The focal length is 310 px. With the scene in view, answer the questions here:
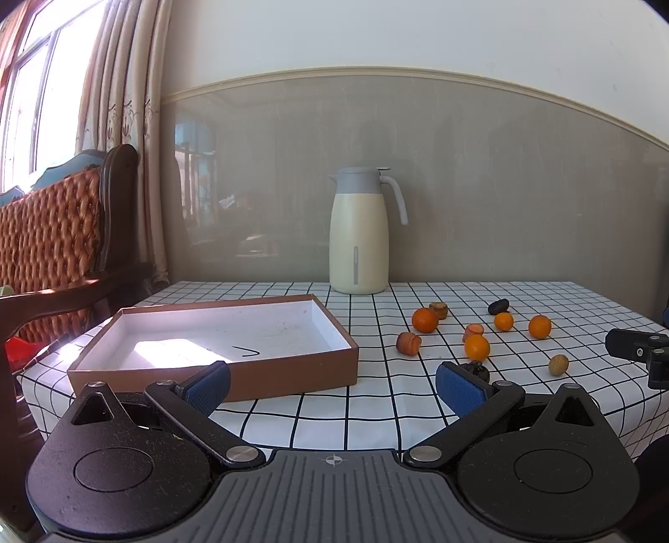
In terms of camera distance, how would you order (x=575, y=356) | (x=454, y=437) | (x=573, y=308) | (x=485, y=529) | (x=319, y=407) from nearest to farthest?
(x=485, y=529)
(x=454, y=437)
(x=319, y=407)
(x=575, y=356)
(x=573, y=308)

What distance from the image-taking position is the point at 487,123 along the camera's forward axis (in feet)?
2.205

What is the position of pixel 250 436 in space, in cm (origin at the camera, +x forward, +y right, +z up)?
(24.9, -7.4, -13.1)

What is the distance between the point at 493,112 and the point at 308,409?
832 mm

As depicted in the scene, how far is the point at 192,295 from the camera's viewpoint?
2.190ft

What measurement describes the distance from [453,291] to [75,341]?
77.0 cm

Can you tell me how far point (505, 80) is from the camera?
2.114 feet

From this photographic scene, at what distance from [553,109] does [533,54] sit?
0.200 metres

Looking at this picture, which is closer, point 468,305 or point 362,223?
point 468,305

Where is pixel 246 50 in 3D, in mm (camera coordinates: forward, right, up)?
(669, -248, 672)

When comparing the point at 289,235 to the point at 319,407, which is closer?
the point at 319,407

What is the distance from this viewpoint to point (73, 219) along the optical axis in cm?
60.3

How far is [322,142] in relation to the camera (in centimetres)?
72.1

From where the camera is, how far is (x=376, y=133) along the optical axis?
705mm

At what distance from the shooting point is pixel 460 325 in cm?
48.9

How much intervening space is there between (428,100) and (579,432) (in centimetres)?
82.6

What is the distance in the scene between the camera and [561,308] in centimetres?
53.4

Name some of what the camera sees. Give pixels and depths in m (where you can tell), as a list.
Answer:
- shallow brown box (218, 342): 0.430 m
- cream thermos jug (359, 232): 0.631 m
- wooden chair (62, 250)
